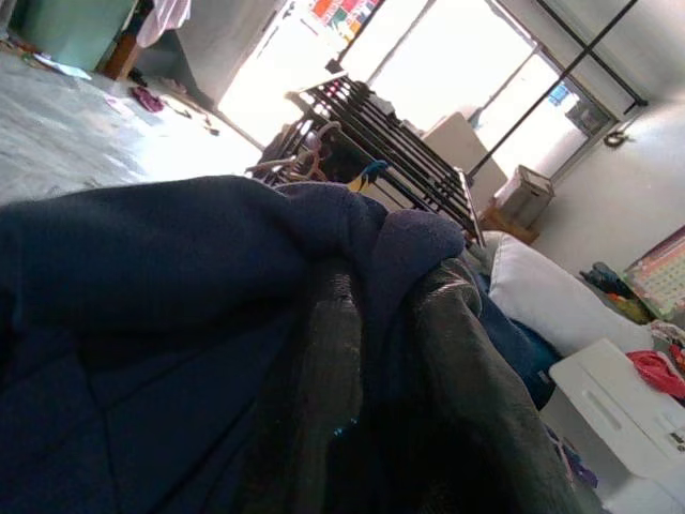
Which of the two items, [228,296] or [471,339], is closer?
[471,339]

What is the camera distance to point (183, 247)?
0.280 feet

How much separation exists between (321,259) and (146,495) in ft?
0.20

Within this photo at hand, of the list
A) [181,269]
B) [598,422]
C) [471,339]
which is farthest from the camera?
[598,422]

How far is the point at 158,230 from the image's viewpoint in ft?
0.28

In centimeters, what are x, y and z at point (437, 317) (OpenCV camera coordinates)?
(1.4, 0.9, 6.6)

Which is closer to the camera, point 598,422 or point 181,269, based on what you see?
point 181,269

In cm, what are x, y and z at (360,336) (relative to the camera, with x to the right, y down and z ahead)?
(0.2, 1.2, 6.3)

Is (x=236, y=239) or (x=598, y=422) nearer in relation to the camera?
(x=236, y=239)

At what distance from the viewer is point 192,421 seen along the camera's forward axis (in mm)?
94

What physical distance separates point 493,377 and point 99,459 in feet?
0.27

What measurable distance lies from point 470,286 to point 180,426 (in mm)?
68

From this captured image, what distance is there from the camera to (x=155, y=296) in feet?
0.28

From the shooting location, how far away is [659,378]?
117.2 cm

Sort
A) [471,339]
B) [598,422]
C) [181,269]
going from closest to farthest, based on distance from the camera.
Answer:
[471,339] → [181,269] → [598,422]

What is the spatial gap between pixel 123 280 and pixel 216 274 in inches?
0.66

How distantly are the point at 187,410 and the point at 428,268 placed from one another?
0.198ft

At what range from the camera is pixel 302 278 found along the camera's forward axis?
9.2 centimetres

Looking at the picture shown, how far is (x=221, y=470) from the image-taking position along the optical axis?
9.1cm

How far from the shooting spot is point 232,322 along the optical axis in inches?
3.82

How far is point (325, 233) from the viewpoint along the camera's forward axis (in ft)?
0.29

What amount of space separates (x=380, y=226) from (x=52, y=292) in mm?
63

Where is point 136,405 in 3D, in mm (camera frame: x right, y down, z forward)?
(-45, 32, 94)
